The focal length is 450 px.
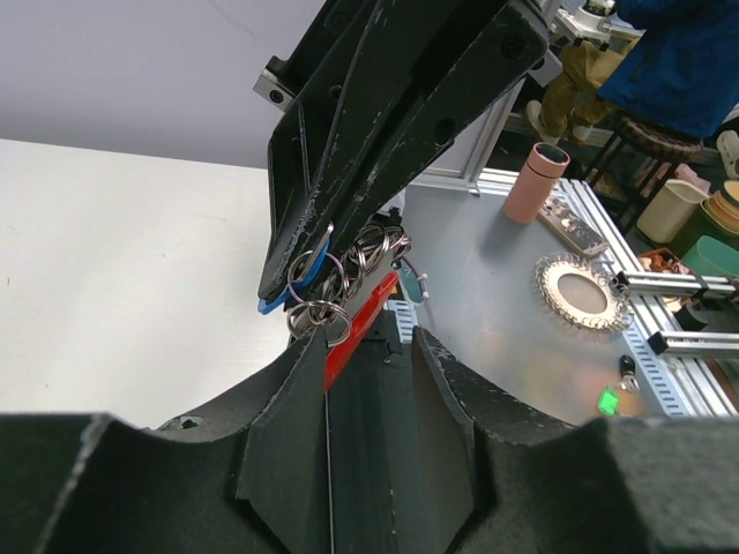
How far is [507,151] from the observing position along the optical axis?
2526 millimetres

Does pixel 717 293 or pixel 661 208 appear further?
pixel 661 208

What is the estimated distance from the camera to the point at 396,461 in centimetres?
49.3

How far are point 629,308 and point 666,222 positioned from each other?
188.9 centimetres

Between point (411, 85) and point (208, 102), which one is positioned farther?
point (208, 102)

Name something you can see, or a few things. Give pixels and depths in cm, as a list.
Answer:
- remote [572,225]: 84.6 cm
- pink cup [536,182]: 77.7 cm

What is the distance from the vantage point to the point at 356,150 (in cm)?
15.1

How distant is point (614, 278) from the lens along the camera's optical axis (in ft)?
2.564

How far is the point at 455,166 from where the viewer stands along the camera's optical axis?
0.873 meters

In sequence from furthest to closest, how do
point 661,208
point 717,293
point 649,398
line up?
point 661,208 > point 717,293 > point 649,398

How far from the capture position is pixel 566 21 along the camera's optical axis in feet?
5.740

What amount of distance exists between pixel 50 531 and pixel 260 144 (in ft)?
2.695

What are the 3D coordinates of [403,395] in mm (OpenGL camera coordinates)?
(38, -134, -548)

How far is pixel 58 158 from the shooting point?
26.97 inches

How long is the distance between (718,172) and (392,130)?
136.26 inches

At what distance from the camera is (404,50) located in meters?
0.143

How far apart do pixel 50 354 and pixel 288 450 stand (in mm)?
523

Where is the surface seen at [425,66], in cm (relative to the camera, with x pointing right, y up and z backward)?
(1.8, 7.3, -15.1)
